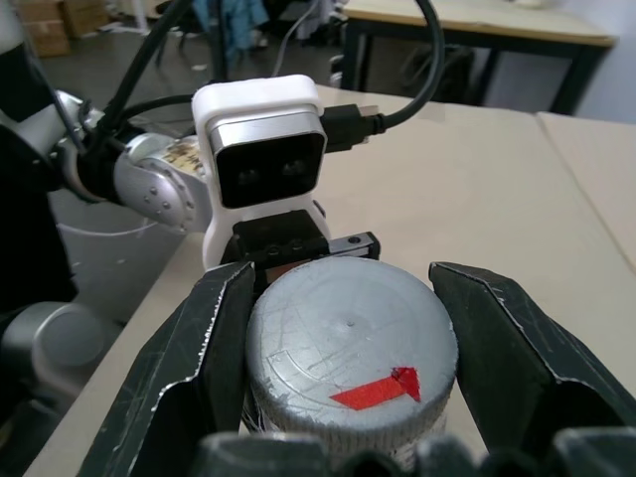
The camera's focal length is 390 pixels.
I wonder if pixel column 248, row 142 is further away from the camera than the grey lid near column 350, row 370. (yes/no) yes
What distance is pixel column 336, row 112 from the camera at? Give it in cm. 16cm
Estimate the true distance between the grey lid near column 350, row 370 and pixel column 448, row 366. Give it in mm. 19mm
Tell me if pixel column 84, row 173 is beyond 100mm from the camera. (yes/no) yes
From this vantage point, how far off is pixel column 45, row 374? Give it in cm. 36cm
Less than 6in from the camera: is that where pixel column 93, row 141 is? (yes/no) no
